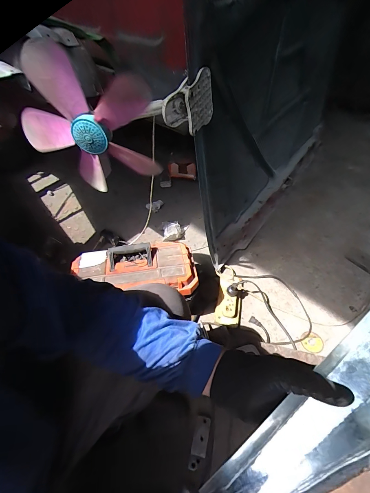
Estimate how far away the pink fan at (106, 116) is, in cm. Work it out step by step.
Endpoints: (20, 116), (212, 116)
Actual size ≈ 38.1 cm
Size in the image = 212 − 20 = 192 px
Focal length ≈ 250 px
Depth = focal length × actual size ÷ size in the image = 250 × 38.1 ÷ 192 = 49.6 cm
